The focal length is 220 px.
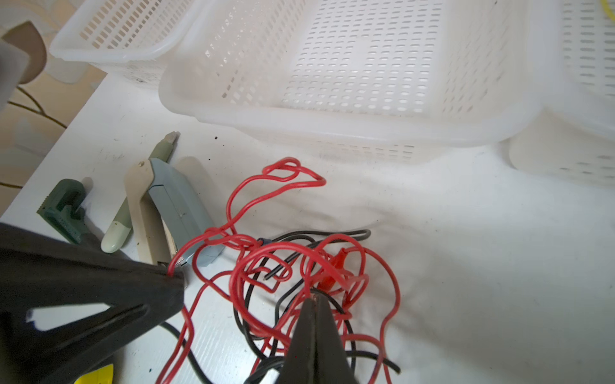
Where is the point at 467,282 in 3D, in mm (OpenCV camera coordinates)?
(116, 68, 164)

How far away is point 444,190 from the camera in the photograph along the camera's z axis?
0.19m

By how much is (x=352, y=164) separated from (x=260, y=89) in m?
0.14

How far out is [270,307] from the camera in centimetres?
19.7

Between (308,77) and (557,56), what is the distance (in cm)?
23.3

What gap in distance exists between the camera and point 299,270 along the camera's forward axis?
20.1 centimetres

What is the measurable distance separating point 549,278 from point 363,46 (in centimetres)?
27.9

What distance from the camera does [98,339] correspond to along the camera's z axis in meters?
0.09

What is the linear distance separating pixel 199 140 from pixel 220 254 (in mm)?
161

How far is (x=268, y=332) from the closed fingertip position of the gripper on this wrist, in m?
0.05

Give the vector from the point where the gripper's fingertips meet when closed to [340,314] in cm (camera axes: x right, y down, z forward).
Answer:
(2.1, 4.3, 7.4)

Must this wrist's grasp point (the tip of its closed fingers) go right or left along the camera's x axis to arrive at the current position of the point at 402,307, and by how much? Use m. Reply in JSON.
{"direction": "right", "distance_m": 0.069}

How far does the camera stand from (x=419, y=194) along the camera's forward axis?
0.20 meters

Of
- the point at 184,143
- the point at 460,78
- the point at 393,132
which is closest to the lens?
the point at 393,132

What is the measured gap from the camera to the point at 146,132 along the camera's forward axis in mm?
345

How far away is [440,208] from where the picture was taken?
0.616 feet

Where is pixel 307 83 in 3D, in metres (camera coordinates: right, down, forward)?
(-0.010, -0.125, 0.278)

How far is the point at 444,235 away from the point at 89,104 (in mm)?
640

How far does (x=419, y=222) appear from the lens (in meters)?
0.19

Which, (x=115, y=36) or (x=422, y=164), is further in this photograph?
(x=115, y=36)

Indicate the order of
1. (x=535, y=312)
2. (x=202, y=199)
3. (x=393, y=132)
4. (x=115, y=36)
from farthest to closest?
(x=115, y=36)
(x=202, y=199)
(x=535, y=312)
(x=393, y=132)

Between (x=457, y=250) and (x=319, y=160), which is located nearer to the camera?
(x=457, y=250)

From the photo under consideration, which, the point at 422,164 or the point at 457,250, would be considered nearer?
the point at 457,250

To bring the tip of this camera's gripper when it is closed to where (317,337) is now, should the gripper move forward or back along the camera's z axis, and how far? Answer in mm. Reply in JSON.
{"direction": "back", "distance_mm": 25}

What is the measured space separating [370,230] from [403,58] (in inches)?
7.55

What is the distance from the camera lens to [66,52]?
0.902ft

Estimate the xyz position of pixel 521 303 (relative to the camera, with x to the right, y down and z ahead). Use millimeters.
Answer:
(145, 77, 152)
